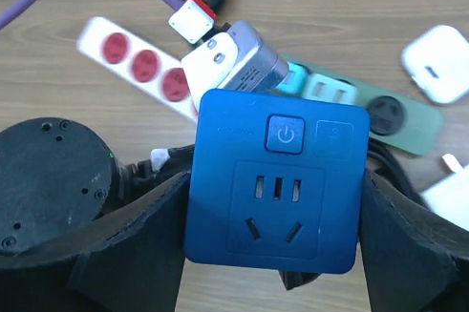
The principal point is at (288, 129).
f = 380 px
Q1. Camera-frame coordinates of the blue square plug adapter (x right, y down, z forward), in cm?
A1. [-0.4, 1.5, 12.7]

